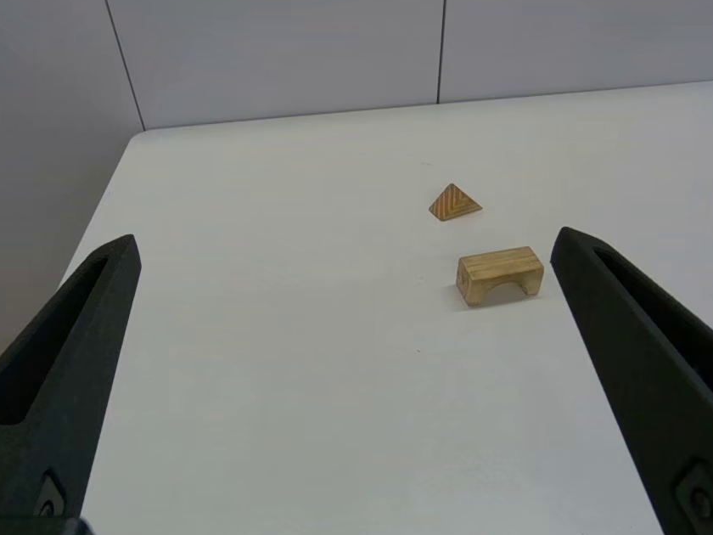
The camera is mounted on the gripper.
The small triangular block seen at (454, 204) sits 55.1 centimeters from the camera.
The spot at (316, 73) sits 70.3 centimeters from the camera.
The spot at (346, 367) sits 40.8 centimeters from the camera.
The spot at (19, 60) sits 65.5 centimeters from the camera.
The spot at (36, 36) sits 63.8 centimeters from the camera.
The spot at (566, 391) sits 38.9 centimeters from the camera.
